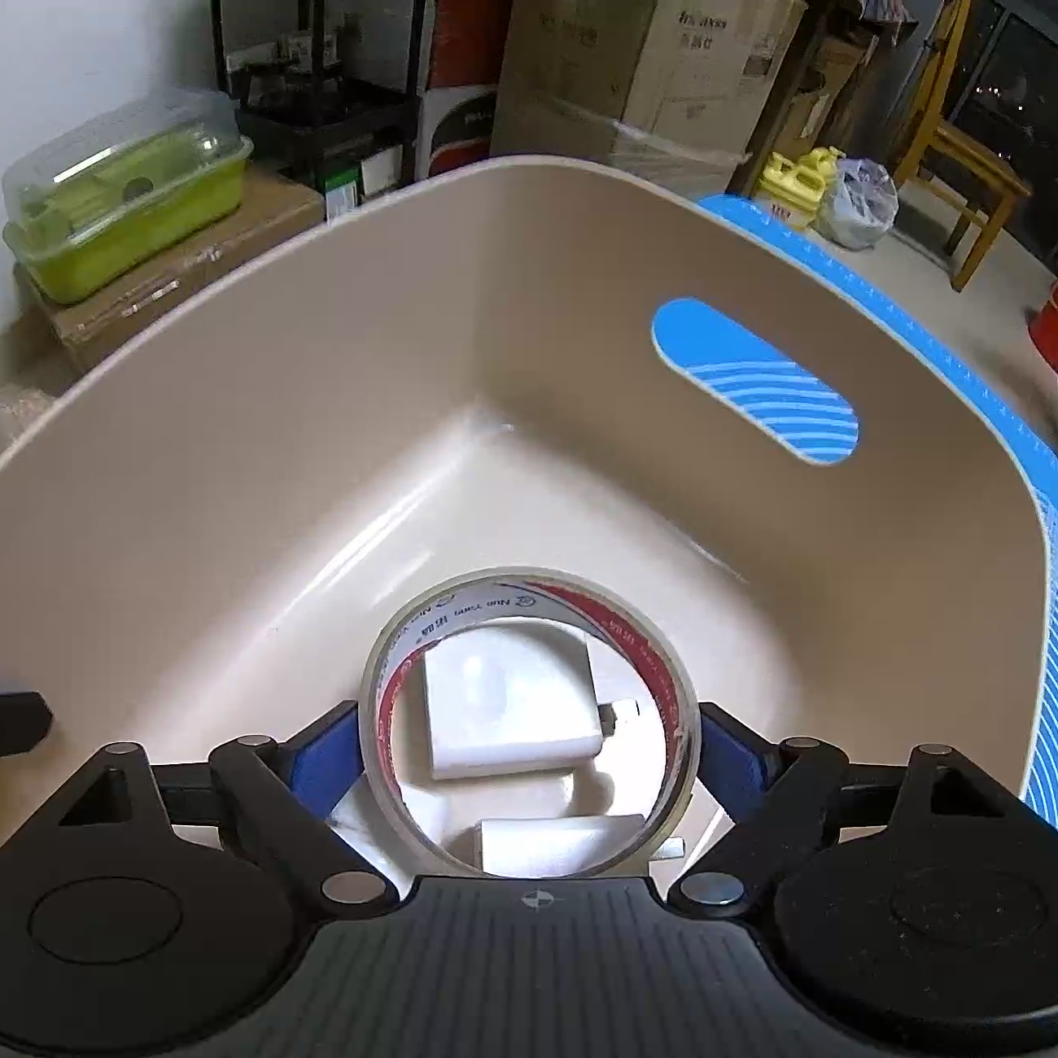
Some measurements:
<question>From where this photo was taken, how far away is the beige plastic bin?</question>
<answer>Roughly 173 mm</answer>
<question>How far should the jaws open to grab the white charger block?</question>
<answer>Roughly 50 mm</answer>
